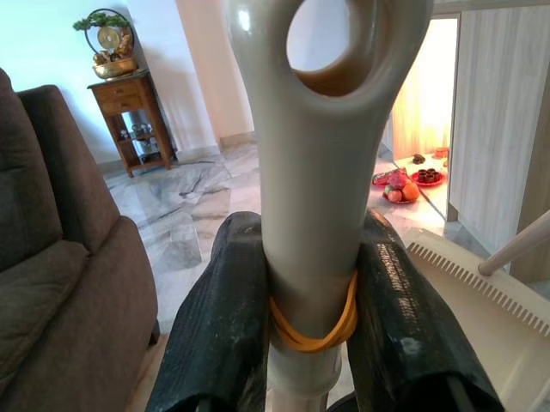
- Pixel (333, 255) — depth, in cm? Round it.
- 7 centimeters
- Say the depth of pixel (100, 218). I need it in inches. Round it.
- 35 inches
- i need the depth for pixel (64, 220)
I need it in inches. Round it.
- 33 inches
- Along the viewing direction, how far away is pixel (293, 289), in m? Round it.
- 0.07 meters
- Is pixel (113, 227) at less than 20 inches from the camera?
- nope
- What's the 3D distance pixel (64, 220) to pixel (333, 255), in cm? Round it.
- 93 centimeters
